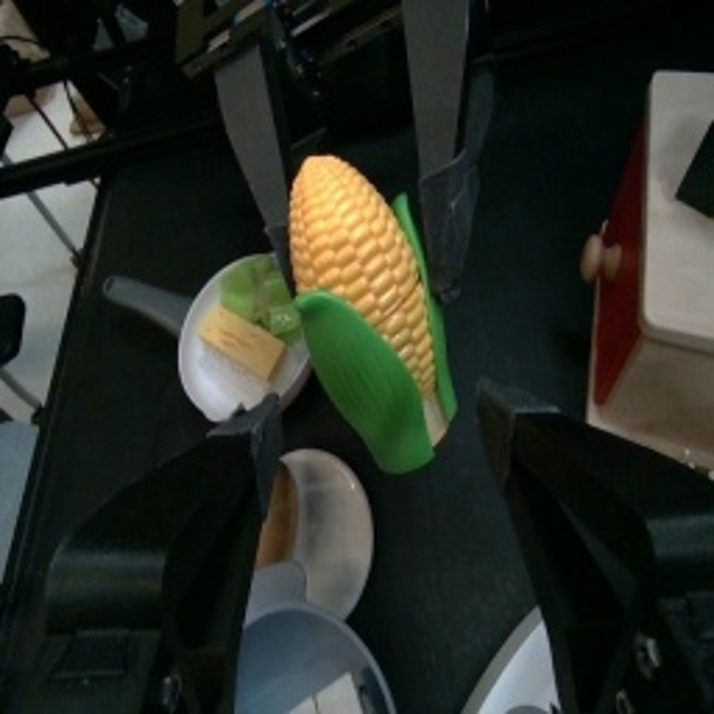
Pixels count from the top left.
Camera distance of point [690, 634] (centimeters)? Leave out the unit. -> 6.8
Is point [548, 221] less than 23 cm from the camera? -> No
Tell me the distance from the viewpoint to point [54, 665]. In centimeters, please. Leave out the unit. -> 6.9
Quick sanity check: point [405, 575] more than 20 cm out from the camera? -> Yes
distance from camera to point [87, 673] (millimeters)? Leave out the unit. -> 68
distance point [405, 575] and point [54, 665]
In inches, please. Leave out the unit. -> 12.8
